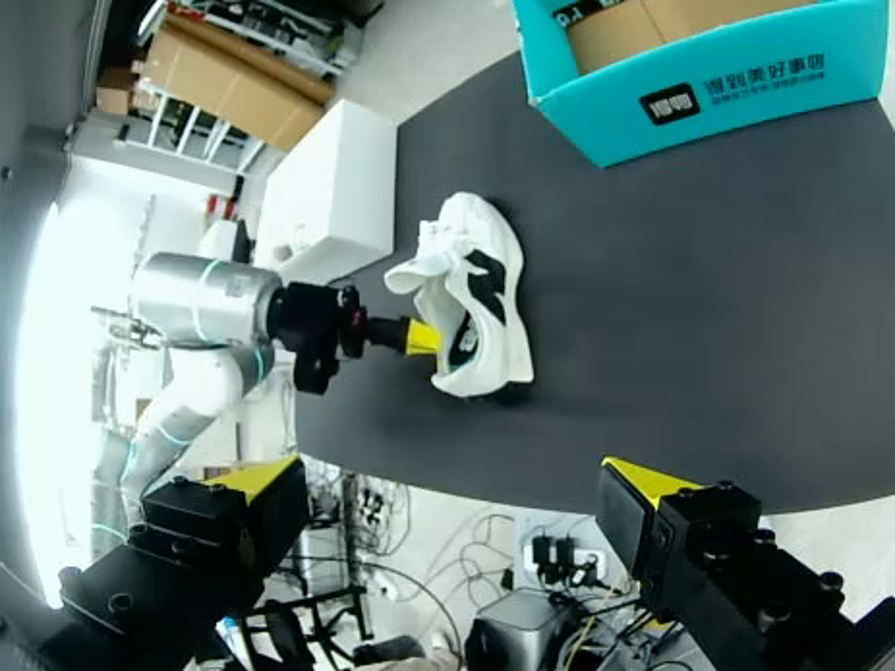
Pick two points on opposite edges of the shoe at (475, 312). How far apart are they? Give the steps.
Real size ≈ 22.3 cm
Edge pixels: (433, 224), (509, 382)
Size in the image = √((509 − 433)² + (382 − 224)²) = 175 px
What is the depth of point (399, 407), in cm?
67.1
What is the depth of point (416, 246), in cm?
69.4
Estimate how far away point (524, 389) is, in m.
0.505
